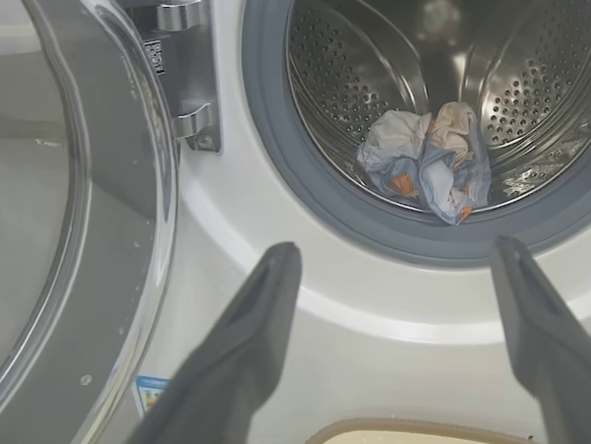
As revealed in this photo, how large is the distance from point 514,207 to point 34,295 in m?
0.376

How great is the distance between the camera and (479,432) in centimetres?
45.5

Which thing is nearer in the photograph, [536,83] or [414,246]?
[414,246]

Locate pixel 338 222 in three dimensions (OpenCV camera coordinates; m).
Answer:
(0.038, 0.000, 0.417)

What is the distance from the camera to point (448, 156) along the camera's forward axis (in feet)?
1.622

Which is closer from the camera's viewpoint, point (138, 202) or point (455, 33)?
point (138, 202)

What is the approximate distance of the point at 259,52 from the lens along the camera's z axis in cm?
34.4

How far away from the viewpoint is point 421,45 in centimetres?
60.6

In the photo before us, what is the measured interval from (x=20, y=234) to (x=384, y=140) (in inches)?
14.02

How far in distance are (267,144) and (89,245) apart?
15.2cm

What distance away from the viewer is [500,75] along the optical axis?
1.995 ft

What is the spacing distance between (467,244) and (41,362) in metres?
0.311

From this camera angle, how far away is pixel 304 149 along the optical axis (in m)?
0.395

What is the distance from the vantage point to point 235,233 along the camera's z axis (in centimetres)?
43.9

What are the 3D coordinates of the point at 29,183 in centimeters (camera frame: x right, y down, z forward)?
(-12.3, -1.9, 25.7)

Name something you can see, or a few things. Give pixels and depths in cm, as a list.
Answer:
- door hinge [188, 54]: 34.4 cm

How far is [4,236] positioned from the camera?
0.853 ft
